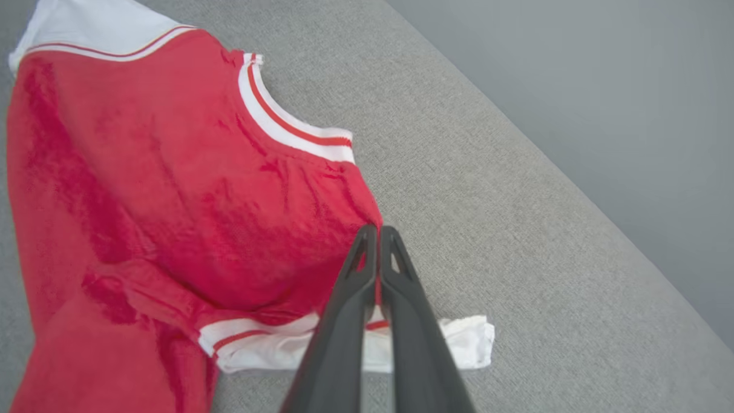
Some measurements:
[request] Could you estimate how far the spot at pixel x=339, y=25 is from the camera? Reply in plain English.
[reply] 285 mm or so.
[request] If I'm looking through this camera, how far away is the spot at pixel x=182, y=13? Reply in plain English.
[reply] The depth is 256 mm.
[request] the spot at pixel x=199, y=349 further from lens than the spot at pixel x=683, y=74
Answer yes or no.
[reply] No
